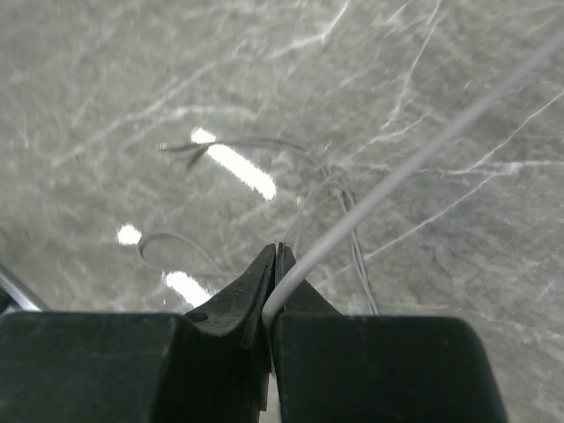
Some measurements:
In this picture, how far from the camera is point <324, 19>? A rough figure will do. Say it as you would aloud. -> forty-two centimetres
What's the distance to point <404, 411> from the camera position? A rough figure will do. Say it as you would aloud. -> three centimetres
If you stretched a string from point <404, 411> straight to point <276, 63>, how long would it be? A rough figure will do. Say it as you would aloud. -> forty-three centimetres
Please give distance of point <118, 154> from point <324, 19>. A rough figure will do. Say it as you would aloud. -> thirty centimetres
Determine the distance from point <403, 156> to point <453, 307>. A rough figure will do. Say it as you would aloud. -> seventeen centimetres
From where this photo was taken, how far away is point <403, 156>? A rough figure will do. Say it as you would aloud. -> thirty-nine centimetres
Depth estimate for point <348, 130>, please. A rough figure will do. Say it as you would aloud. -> thirty-nine centimetres
